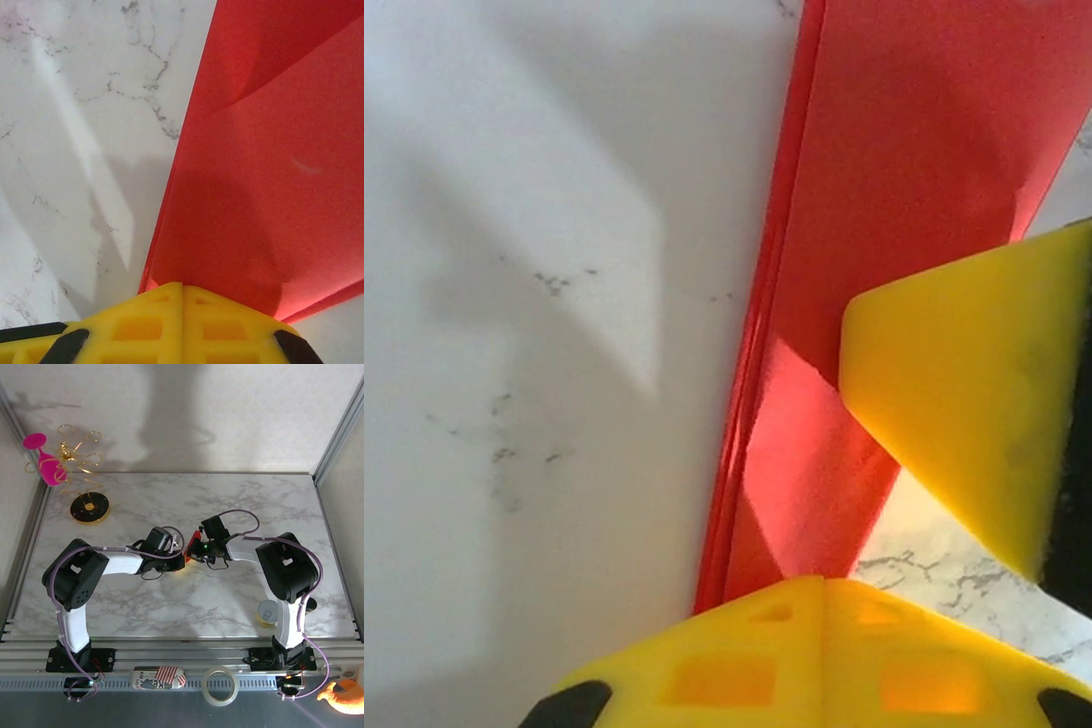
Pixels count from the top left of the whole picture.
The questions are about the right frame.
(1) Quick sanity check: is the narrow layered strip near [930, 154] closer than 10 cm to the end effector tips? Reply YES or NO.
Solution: YES.
